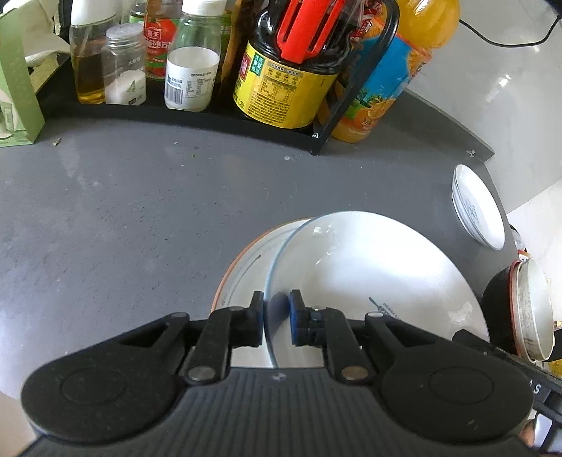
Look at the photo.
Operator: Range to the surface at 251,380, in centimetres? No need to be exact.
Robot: 6
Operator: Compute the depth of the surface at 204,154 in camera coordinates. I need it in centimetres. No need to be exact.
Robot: 25
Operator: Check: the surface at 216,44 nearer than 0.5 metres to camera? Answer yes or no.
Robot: yes
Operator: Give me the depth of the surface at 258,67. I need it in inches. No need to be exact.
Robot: 8
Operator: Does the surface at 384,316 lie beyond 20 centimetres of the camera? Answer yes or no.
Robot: no
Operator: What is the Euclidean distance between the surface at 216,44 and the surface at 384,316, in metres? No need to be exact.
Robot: 0.27
